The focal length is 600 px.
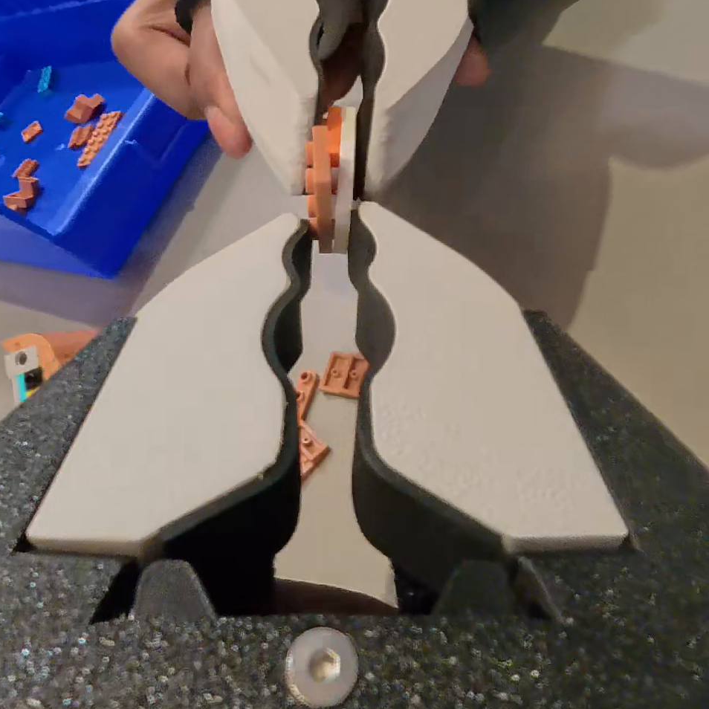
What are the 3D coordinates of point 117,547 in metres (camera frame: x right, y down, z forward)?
(-0.025, 0.019, 0.066)

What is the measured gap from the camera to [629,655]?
57 millimetres

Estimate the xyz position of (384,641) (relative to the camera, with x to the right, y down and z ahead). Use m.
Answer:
(0.002, 0.024, 0.056)

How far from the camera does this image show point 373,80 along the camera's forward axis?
13.8 cm

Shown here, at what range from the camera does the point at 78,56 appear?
446mm

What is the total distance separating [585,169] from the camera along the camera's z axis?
0.233 metres

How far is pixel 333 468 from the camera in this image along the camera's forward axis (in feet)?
0.722

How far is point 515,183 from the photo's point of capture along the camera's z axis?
9.55 inches

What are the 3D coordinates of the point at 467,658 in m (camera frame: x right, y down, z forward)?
(0.009, 0.024, 0.056)

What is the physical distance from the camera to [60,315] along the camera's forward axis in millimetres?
318

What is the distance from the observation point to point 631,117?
235 millimetres

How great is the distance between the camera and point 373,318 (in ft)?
0.326
